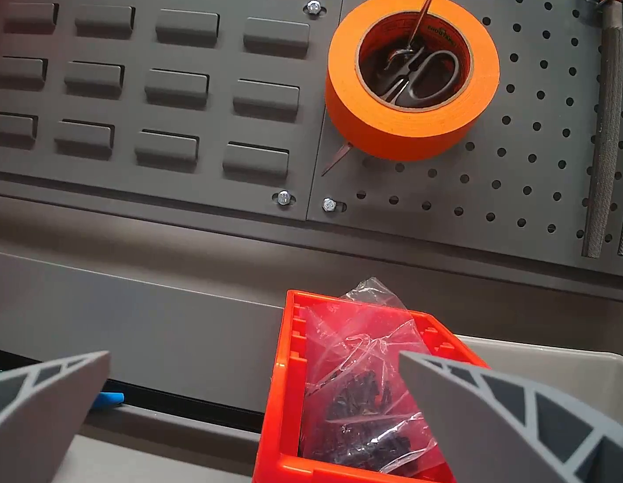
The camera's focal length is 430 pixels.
distance from camera to the spot at pixel column 5, row 178, in m?
approx. 0.335 m
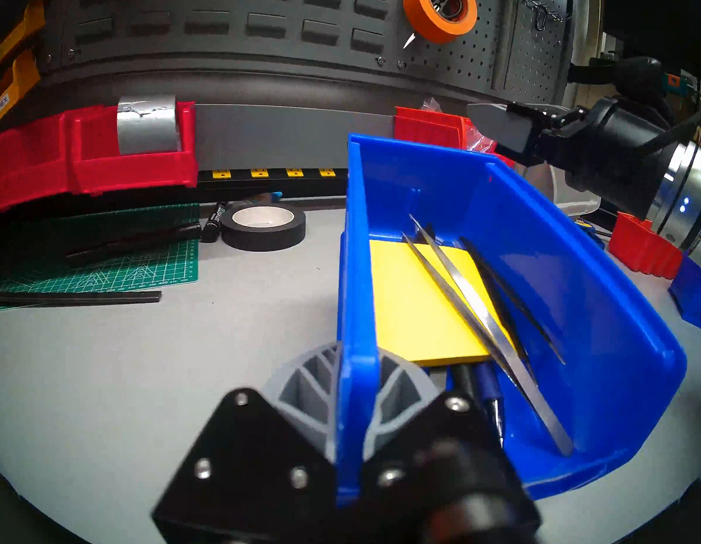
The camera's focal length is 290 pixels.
distance from camera to the yellow notepad at column 418, row 303, in m?
approx. 0.154 m
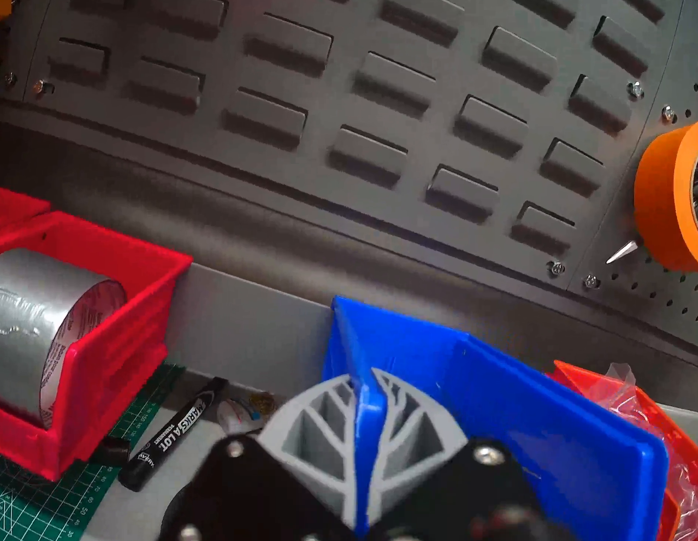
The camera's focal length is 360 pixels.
distance from camera to the small blue bin at column 531, row 430, in m?
approx. 0.150 m
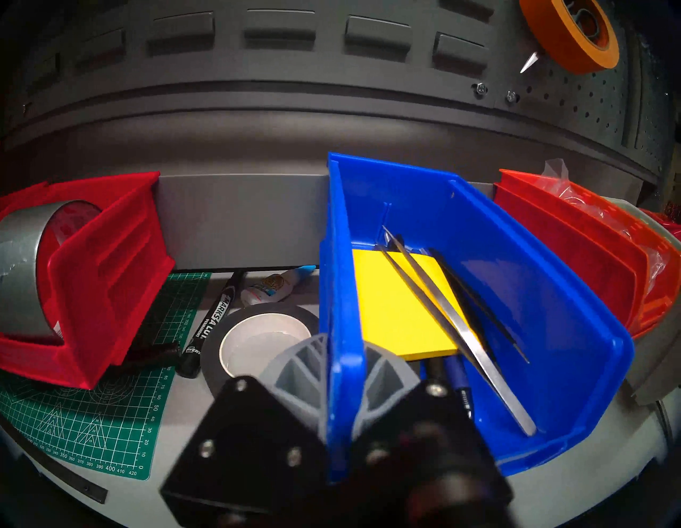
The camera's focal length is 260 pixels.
distance from camera to the wall at column 258, row 122, in m?
approx. 0.264 m
